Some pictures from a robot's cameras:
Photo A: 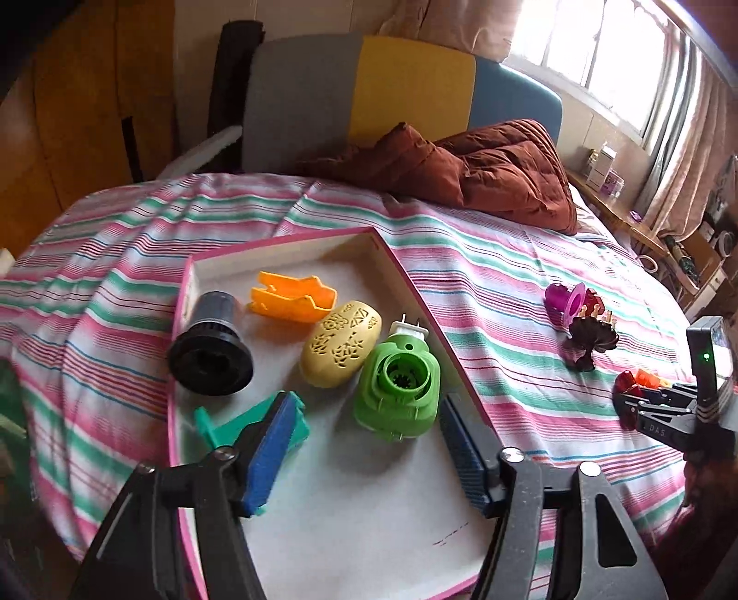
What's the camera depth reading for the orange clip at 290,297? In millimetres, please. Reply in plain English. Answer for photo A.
219 mm, roughly.
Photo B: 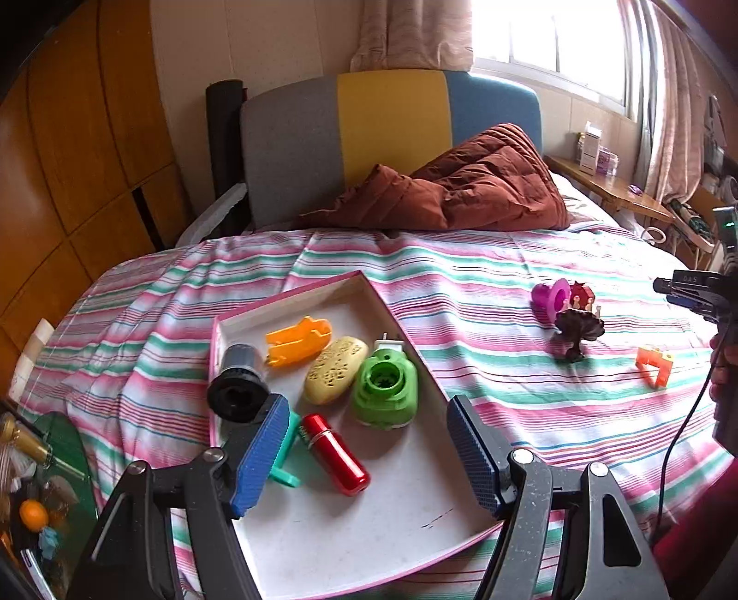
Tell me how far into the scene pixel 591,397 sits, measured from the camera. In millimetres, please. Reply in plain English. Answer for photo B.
Around 220 mm.
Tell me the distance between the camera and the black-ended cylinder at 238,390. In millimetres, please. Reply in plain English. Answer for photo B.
Roughly 219 mm from the viewpoint.
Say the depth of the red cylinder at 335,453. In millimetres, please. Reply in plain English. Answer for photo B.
191 mm from the camera.
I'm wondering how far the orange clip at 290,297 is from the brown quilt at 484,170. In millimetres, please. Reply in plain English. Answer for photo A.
~415 mm
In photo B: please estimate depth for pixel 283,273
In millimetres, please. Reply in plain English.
Maybe 405 mm.
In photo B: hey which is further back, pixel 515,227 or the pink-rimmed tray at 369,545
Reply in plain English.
It's pixel 515,227.
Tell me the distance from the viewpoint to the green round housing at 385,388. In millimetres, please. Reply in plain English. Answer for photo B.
Estimated at 205 mm.
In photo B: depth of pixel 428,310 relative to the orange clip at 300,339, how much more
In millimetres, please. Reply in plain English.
46 mm.
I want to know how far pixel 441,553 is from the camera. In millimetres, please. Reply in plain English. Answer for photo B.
Roughly 145 mm.
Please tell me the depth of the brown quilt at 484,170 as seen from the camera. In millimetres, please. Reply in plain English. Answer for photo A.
416 mm, roughly.
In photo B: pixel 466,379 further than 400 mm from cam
no
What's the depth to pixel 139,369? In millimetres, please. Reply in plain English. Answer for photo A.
Roughly 183 mm.
